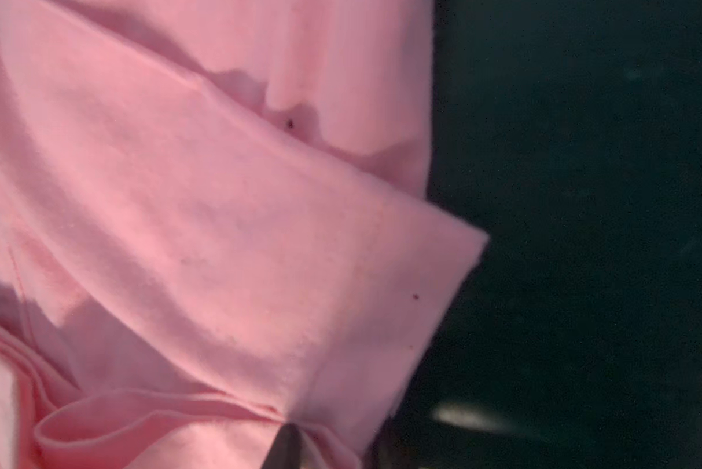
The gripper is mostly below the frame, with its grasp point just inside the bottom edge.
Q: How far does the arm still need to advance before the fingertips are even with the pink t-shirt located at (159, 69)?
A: approx. 33 mm
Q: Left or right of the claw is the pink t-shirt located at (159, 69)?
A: left
